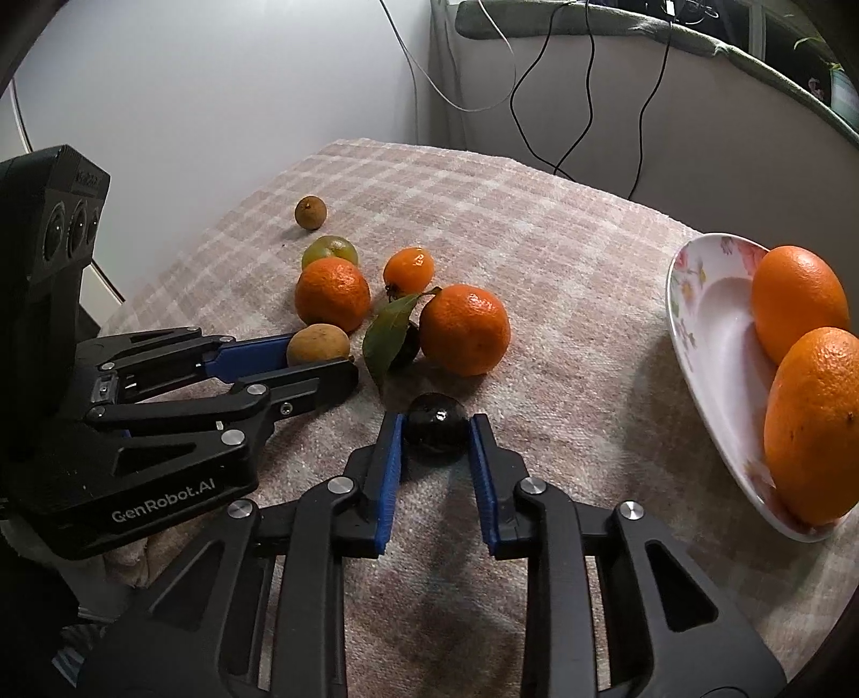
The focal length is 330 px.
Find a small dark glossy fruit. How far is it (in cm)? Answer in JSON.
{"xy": [436, 420], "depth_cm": 11.3}
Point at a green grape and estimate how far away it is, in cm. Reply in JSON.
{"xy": [329, 246], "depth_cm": 17.9}
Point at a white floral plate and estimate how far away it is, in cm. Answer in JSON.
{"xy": [705, 313], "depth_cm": 12.5}
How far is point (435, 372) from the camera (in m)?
0.145
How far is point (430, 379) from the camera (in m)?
0.143
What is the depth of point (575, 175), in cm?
46.6
